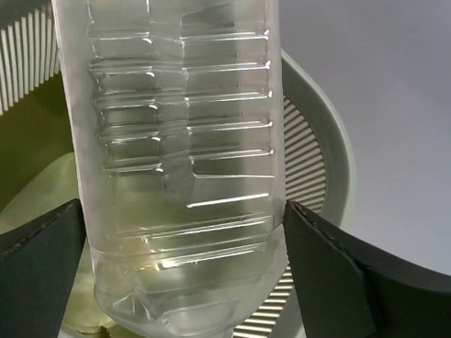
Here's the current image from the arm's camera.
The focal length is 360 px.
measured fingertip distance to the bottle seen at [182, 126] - 3.6 centimetres
